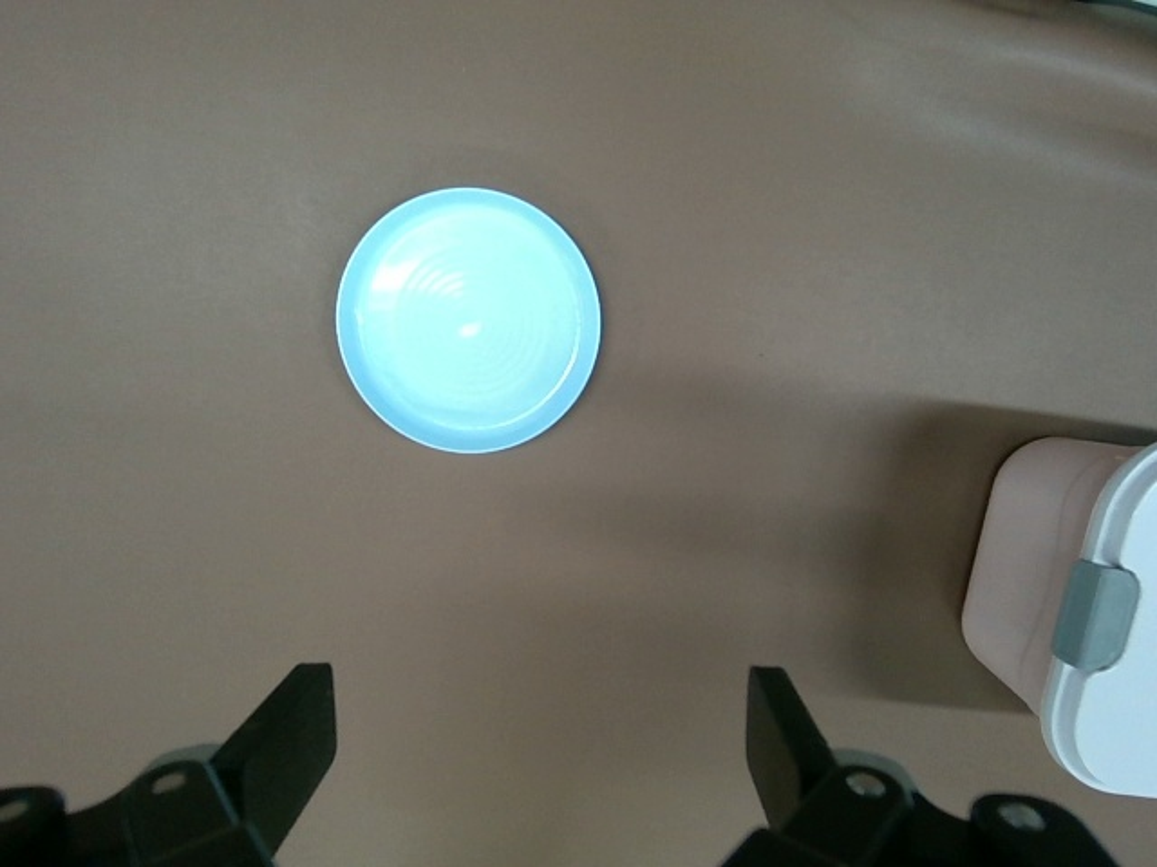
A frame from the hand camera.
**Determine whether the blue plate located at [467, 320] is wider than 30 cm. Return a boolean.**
false

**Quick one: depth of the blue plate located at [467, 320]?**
51 cm

